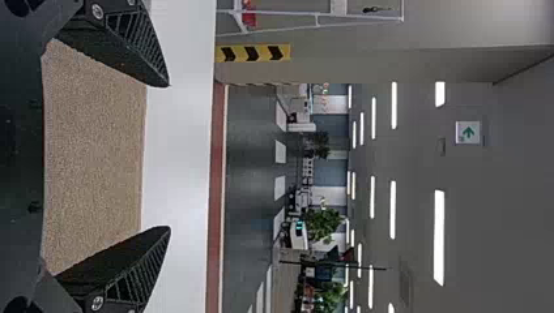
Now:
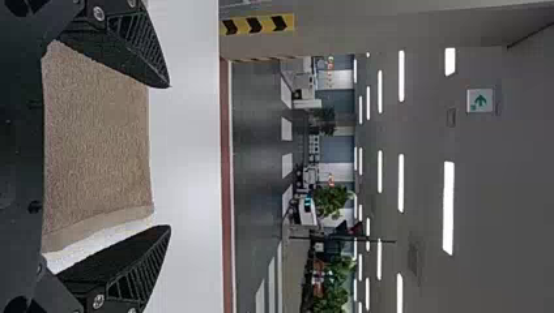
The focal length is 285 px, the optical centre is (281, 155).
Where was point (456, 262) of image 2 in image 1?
[448, 292]
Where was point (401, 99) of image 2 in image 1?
[394, 127]
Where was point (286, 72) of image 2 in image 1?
[282, 96]
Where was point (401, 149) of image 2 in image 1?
[393, 175]
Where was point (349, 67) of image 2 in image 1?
[344, 92]
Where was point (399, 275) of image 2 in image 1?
[390, 305]
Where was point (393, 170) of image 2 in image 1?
[385, 196]
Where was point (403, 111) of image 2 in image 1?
[395, 138]
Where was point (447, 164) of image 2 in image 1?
[437, 193]
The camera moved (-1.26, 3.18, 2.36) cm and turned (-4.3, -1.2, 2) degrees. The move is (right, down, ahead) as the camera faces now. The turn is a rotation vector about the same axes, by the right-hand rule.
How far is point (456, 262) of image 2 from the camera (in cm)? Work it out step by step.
Same point in image 1: (448, 292)
Lens distortion: small
With the camera's turn undone = (448, 292) rotated by (4.3, 1.2, -2) degrees = (455, 262)
Parallax in x = 455 − 456 = -1 px, too small to triangulate
Estimated depth ≈ 364.4 cm
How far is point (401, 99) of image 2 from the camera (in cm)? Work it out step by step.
Same point in image 1: (394, 127)
Lens distortion: small
With the camera's turn undone = (394, 127) rotated by (4.3, 1.2, -2) degrees = (401, 101)
Parallax in y = 101 − 99 = 2 px, too small to triangulate
Estimated depth ≈ 620.4 cm
